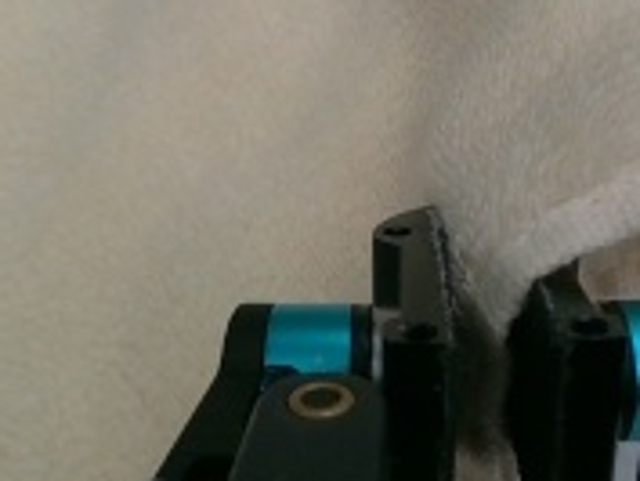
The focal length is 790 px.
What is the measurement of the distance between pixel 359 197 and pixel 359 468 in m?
0.068

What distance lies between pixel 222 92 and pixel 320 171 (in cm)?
3.4

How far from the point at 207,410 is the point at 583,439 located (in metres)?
0.038

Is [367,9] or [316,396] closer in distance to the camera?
[316,396]

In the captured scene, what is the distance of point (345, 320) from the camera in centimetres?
8.7

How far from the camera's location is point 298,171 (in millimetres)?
140

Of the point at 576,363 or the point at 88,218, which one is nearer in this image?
the point at 576,363

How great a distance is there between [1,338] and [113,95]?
0.053 m

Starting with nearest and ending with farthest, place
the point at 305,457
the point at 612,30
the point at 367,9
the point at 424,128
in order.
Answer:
the point at 305,457, the point at 612,30, the point at 424,128, the point at 367,9

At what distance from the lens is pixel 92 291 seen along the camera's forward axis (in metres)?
0.146

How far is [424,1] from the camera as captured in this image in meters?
0.138

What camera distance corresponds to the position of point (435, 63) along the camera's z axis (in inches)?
5.19

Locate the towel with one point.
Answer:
(74, 84)

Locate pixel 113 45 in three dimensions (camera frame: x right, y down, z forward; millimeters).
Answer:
(-43, -41, 170)

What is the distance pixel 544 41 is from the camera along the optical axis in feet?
0.349

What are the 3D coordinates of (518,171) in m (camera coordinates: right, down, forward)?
(0.026, -0.009, 0.099)

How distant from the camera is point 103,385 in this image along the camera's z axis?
0.137 m

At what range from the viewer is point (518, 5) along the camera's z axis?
0.373 feet
